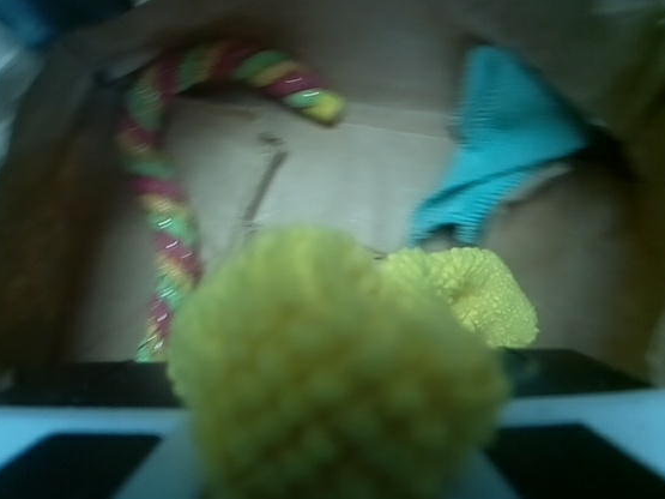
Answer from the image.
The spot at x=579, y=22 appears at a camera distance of 12 cm.
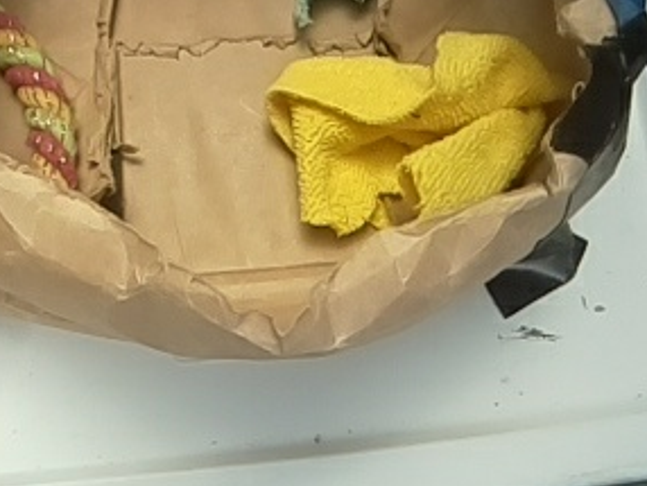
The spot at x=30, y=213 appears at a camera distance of 16 cm.
